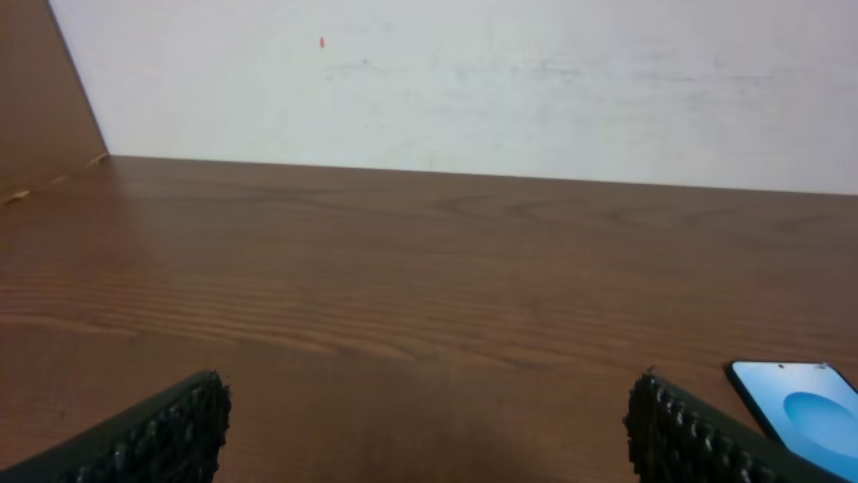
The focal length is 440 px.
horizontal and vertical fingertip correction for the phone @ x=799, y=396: 24.8 cm right / 14.9 cm down.
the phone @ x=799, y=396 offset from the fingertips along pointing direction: 14.5 cm.
